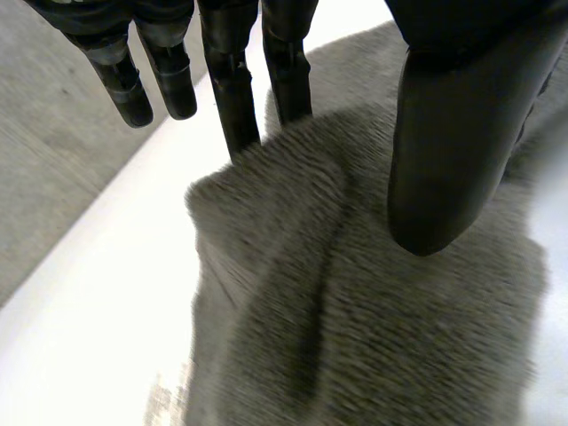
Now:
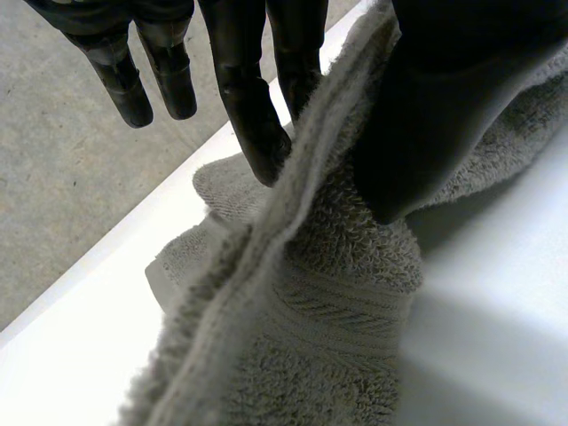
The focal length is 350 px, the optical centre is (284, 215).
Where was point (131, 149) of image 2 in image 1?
[17, 207]
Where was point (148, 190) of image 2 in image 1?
[47, 250]
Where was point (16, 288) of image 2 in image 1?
out of view
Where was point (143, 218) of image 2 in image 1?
[44, 290]
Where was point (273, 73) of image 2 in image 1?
hidden
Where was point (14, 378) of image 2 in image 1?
out of view
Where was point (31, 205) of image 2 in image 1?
out of view
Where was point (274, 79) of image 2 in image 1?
hidden
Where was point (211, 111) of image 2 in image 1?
[111, 149]
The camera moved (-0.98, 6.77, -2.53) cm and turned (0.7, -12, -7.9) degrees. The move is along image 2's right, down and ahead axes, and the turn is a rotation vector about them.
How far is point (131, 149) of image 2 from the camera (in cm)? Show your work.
In image 1: (17, 207)
Lens distortion: small
Corrected for the turn = (17, 207) rotated by (-0.7, 12, 7.9) degrees = (121, 184)
Parallax in y = 184 - 149 = 35 px
Pixels from centre = 184 - 215 = -31 px
Depth = (focal length * move down - pixels from centre * move ahead) / parallax = (350 * 6.77 - (-31) * (-2.53)) / 35 = (2369.5 - 78.43) / 35 = 2291.07 / 35 = 65.5 cm
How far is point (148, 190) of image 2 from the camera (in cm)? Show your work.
In image 1: (47, 250)
Lens distortion: small
Corrected for the turn = (47, 250) rotated by (-0.7, 12, 7.9) degrees = (139, 226)
Parallax in y = 226 - 190 = 36 px
Pixels from centre = 226 - 215 = 11 px
Depth = (focal length * move down - pixels from centre * move ahead) / parallax = (350 * 6.77 - 11 * (-2.53)) / 36 = (2369.5 - (-27.83)) / 36 = 2397.33 / 36 = 66.6 cm
